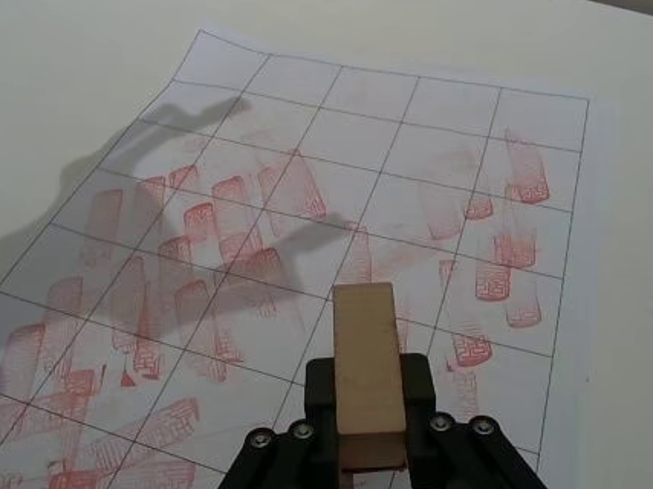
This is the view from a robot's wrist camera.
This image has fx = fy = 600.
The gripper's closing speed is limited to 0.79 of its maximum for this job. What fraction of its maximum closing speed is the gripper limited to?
The gripper is limited to 0.79 of its maximum closing speed.
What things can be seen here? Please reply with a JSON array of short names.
["black gripper", "tan rectangular block", "white paper with grid lines", "red stamp marks", "white surface", "shadow"]
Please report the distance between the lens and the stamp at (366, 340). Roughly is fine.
171 millimeters
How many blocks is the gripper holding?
Just one
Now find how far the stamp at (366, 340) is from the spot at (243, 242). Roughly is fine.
110 millimeters
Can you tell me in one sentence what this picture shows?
A black gripper holds a tan rectangular block over a sheet of white paper with a grid of lines and many red stamped marks.
